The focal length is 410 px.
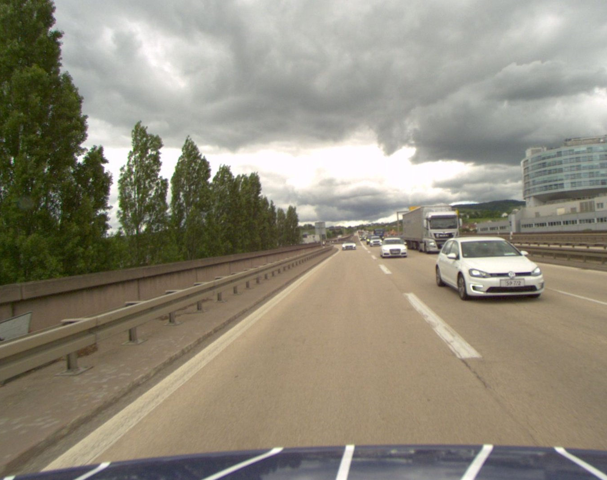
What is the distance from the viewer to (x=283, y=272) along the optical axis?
19725 millimetres

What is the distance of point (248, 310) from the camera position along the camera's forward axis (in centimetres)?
971

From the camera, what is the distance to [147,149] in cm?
3253

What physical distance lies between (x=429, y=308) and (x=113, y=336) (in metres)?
6.11

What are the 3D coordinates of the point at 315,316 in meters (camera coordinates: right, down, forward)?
(0.32, 1.65, 8.86)

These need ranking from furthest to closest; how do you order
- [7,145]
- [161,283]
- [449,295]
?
1. [7,145]
2. [449,295]
3. [161,283]

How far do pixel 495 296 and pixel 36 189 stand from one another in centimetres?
1964

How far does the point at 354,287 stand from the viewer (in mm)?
13413

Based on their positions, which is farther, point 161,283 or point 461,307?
point 161,283

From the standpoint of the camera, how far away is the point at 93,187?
22.2 m

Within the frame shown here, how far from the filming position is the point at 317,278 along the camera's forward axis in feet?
55.1

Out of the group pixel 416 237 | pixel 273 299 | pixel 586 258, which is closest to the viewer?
pixel 273 299

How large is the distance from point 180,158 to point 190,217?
731 centimetres

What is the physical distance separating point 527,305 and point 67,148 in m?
21.6

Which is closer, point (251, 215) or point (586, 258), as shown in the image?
point (586, 258)

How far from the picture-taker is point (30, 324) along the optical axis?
232 inches

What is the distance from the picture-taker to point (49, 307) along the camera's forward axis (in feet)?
20.6

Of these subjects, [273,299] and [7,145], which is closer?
[273,299]

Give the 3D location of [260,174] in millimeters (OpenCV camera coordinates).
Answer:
(-6874, -11237, 72038)

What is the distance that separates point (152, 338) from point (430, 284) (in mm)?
8611

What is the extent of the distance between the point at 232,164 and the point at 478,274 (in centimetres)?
4605

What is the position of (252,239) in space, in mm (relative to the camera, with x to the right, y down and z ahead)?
(-6974, 7, 60504)

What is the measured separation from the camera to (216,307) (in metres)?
10.2
